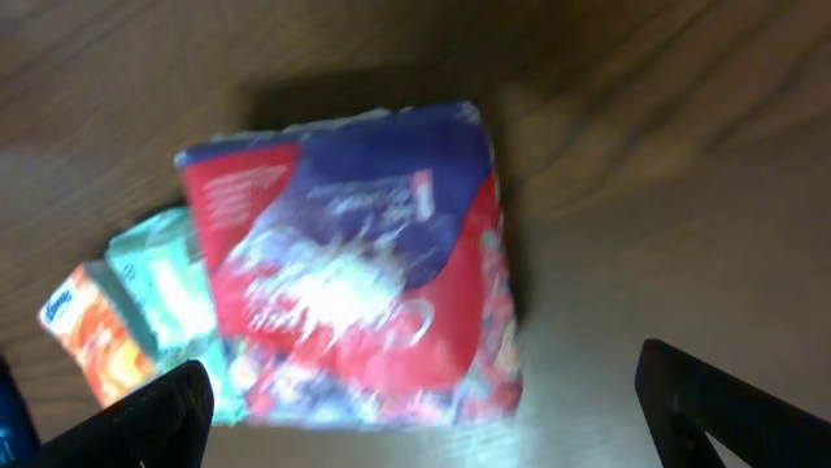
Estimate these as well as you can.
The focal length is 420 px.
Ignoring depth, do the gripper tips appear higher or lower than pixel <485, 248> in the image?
The gripper tips are lower in the image.
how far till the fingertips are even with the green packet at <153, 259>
Close to 12.0 cm.
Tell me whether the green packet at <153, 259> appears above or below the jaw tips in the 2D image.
In the 2D image, the green packet at <153, 259> is above the jaw tips.
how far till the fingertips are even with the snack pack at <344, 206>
Close to 7.2 cm.
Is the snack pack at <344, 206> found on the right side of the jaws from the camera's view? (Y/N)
N
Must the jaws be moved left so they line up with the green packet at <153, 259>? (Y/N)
Y
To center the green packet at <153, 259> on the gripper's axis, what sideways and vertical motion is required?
Move the gripper 13.5 cm to the left and 3.2 cm down.
